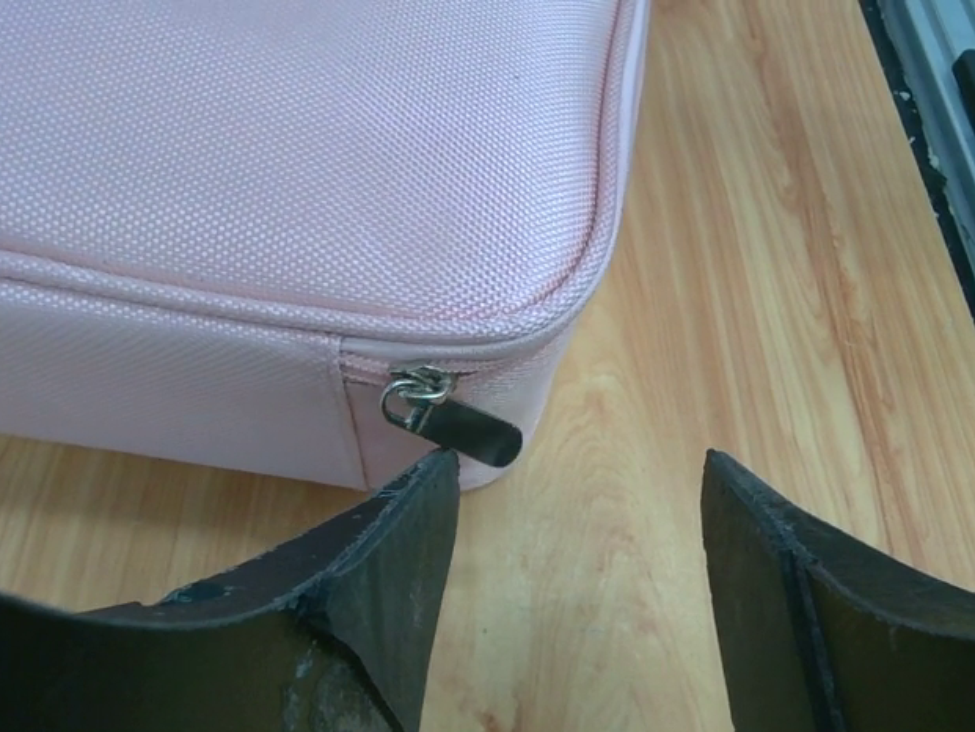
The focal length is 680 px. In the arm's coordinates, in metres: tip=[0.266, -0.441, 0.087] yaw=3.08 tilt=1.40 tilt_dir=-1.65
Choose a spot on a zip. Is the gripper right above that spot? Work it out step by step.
Zip: pixel (437, 417)
Going straight down, the gripper lands at: (545, 551)
Error right in the image ≈ -0.031 m
Error up in the image ≈ 0.005 m
Image right, in the arm's axes = (cos(yaw), sin(yaw)) = (cos(3.08), sin(3.08)) = (-0.998, 0.062)
Image up, in the arm's axes = (-sin(yaw), cos(yaw)) = (-0.062, -0.998)
Move = error right · image right + error up · image up = -0.031 · (-0.998, 0.062) + 0.005 · (-0.062, -0.998) = (0.031, -0.007) m
Target = tip + move = (0.266, -0.441) + (0.031, -0.007) = (0.297, -0.448) m
Length of the move = √(0.031² + (-0.007)²) = 0.032 m
Lined up (within 0.02 m)? 0.032 ≥ 0.02, so no
